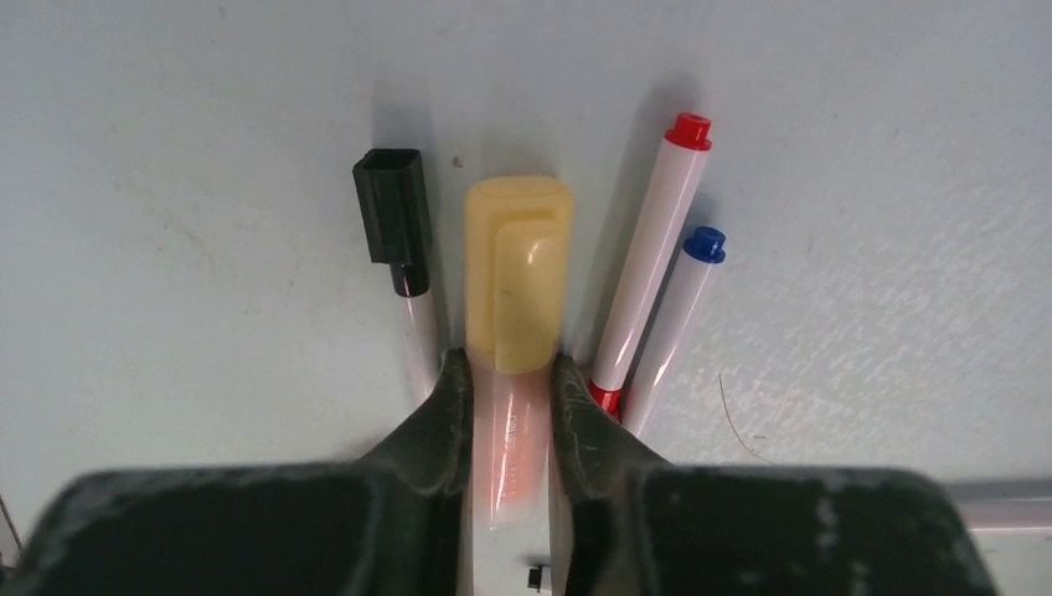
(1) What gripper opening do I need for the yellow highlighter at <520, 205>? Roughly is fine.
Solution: Roughly 21 millimetres.
